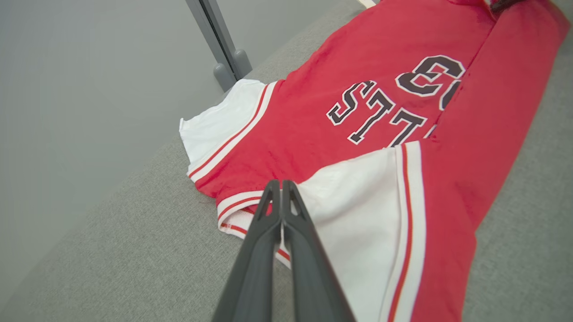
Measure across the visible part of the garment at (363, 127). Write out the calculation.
True size ≈ 30.2 cm
Edges: (238, 81), (503, 180)
Size in the image = √((503 − 238)² + (180 − 81)²) = 283 px
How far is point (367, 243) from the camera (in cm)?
15.7
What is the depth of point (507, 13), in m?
0.23
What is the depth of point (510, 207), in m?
0.16
